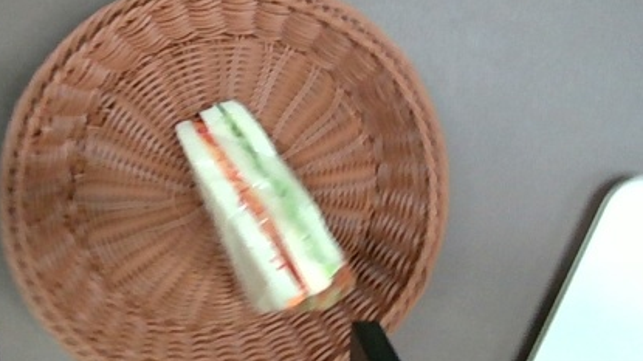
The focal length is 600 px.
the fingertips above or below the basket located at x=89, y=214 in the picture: below
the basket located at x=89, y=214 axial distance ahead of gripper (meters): 0.26
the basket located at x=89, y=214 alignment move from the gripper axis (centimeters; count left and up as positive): [10, -5]
